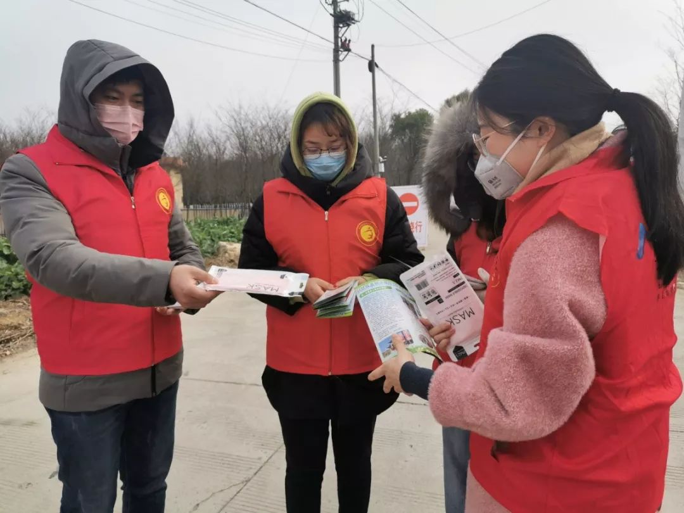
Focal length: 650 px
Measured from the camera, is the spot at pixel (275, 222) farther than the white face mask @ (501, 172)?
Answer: Yes
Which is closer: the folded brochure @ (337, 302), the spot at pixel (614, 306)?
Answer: The spot at pixel (614, 306)
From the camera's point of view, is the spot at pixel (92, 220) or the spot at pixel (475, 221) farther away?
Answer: The spot at pixel (475, 221)
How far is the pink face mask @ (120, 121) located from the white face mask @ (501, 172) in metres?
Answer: About 0.74 m
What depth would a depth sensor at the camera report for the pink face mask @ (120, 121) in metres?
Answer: About 1.25 m
